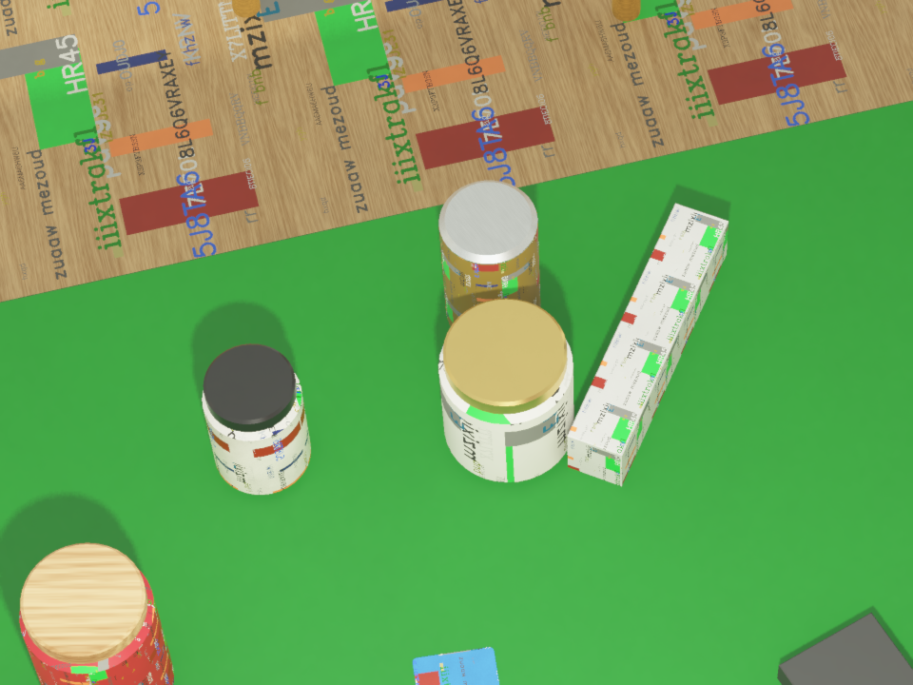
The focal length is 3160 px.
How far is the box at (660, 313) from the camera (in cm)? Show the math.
Real size ~ 20.4 cm
Opposite edges: (588, 474), (706, 213)
Apparent size = sqrt((706 - 588)**2 + (474 - 213)**2) = 286 px
Depth = focal length * real size / apparent size = 3160 * 20.4 / 286 = 225.4 cm
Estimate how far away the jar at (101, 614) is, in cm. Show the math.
Real size ~ 8.6 cm
Opposite edges: (20, 614), (158, 614)
Apparent size = 158 - 20 = 138 px
Depth = focal length * real size / apparent size = 3160 * 8.6 / 138 = 196.9 cm
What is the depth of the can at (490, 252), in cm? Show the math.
Real size ~ 8.0 cm
Opposite edges: (484, 180), (494, 299)
Apparent size = sqrt((494 - 484)**2 + (299 - 180)**2) = 119 px
Depth = focal length * real size / apparent size = 3160 * 8.0 / 119 = 212.4 cm
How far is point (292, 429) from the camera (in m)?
2.086
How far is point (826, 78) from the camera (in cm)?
309.5
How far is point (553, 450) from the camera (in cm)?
212.0
